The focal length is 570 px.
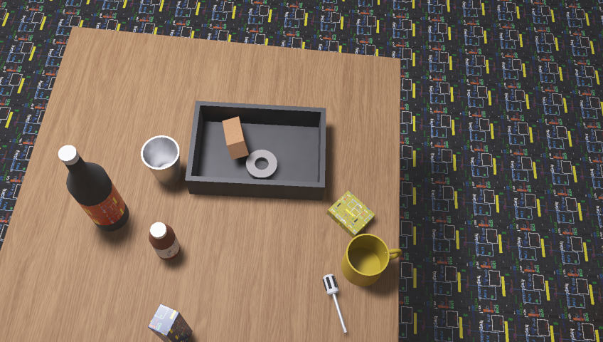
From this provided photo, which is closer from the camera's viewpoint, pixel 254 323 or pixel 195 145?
pixel 254 323

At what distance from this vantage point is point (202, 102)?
4.252 ft

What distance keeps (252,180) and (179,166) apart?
167 millimetres

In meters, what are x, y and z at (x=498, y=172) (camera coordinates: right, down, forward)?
(0.754, 0.007, 2.172)

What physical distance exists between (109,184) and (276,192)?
14.02 inches

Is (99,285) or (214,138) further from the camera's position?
(214,138)

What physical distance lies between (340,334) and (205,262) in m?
0.321

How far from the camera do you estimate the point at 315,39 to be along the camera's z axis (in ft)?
7.869

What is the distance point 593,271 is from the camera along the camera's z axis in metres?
2.021

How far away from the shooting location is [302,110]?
51.18 inches

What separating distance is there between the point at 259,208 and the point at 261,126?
209mm

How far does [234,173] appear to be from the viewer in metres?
1.303

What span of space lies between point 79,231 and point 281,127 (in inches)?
20.20

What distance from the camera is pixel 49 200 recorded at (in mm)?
1256

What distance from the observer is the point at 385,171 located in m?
1.328

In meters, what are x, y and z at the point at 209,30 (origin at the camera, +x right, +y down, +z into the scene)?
(-0.389, -0.593, 2.391)

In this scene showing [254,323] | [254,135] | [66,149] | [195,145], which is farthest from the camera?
[254,135]

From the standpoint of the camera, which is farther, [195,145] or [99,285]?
[195,145]

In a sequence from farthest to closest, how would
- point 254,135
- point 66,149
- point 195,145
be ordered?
point 254,135 → point 195,145 → point 66,149

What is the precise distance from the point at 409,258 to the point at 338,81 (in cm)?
84.0

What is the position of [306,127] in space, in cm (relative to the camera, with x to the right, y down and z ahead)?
(1.3, -10.4, 136.4)

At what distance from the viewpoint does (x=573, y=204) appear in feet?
6.992

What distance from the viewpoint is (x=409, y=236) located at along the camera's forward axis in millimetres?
2044
